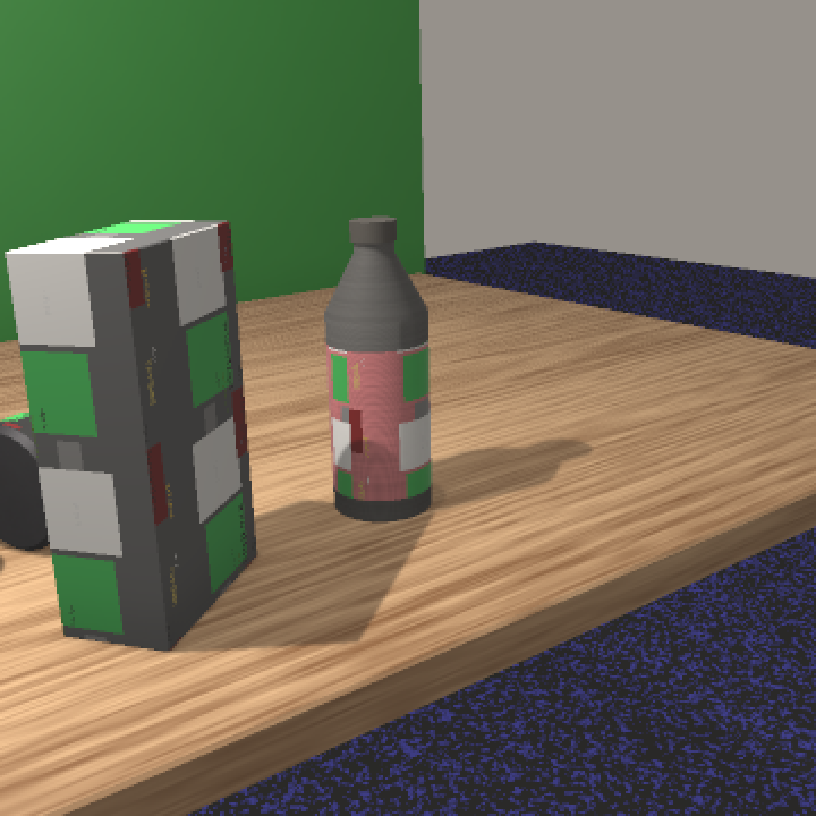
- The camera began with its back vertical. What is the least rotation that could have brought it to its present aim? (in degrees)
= 18
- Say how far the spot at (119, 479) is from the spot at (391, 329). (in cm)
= 21
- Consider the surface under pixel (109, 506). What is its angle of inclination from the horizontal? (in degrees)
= 90
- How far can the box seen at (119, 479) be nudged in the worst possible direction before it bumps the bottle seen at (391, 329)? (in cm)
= 8
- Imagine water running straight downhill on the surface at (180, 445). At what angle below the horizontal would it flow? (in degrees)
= 90
